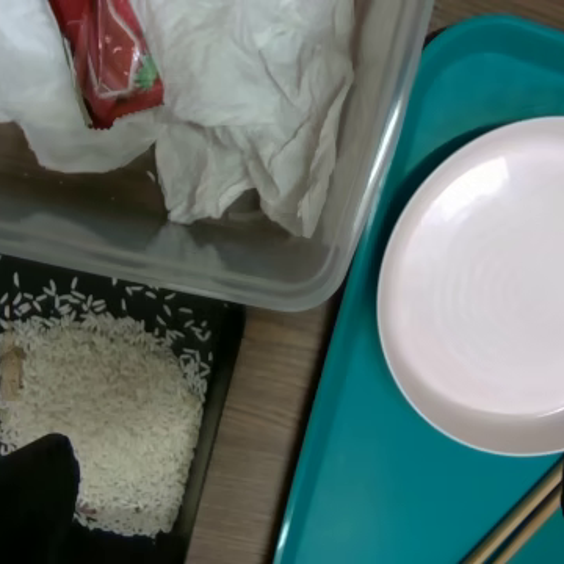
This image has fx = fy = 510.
**Robot, how far forward along the gripper's pointing direction is the white napkin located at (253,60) from your fingertips?**
7.0 inches.

**In a straight line, how far is the red wrapper from the fingertips?**
7.5 inches.

**How far do the fingertips need to slide left or right to match up with the teal tray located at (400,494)?**
1.9 inches to the right.

**Gripper needs to face the white napkin. What's the shift across and up/down?**
1.2 inches to the left, 2.4 inches up.

**Am I supposed to move up or down in my camera frame to point at the teal tray?**
Down.

**From the tips of the fingers, how far forward along the approach axis is the teal tray?**
6.0 inches.

